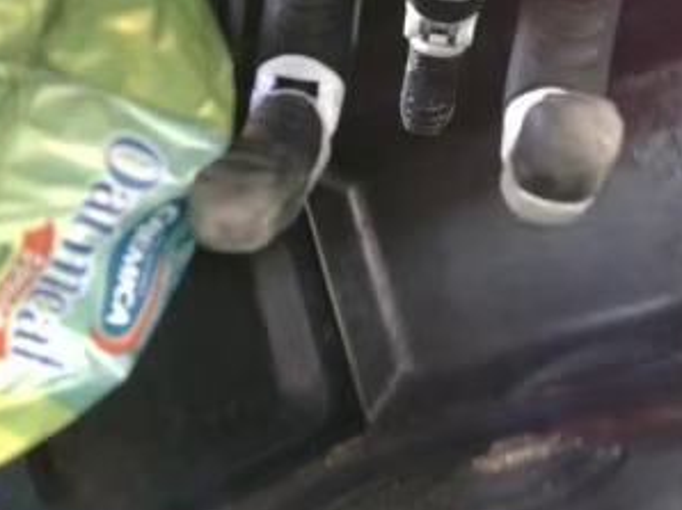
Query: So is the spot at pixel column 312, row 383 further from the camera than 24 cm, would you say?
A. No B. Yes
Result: B.
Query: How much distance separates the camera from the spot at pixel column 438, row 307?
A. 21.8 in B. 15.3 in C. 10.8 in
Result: A.
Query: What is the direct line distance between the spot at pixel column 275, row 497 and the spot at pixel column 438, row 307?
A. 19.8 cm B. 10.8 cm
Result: A.
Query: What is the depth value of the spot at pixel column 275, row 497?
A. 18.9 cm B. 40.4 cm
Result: B.
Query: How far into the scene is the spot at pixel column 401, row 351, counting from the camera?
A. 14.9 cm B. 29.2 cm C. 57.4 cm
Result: C.
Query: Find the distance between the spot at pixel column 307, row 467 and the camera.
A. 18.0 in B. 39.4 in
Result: A.
